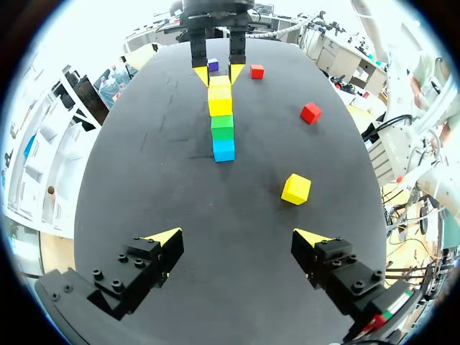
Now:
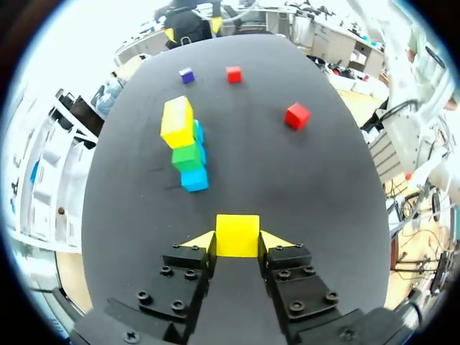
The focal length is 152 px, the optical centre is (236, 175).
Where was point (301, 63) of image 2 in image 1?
[314, 71]
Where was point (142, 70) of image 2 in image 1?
[162, 55]
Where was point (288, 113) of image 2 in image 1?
[304, 109]
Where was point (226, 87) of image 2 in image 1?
[249, 81]
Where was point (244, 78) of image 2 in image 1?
[265, 76]
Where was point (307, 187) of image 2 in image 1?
[319, 169]
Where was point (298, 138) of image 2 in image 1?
[311, 132]
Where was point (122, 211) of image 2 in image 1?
[135, 179]
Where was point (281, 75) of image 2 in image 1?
[296, 78]
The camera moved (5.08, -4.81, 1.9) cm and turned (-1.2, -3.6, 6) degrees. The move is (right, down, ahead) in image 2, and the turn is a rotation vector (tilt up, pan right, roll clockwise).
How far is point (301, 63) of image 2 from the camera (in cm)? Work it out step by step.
Match in image 1: (314, 71)
Lens distortion: too large to triangulate
Estimated depth ≈ 33.5 cm
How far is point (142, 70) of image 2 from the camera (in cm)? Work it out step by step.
Match in image 1: (162, 55)
Lens distortion: too large to triangulate
Estimated depth ≈ 43.3 cm
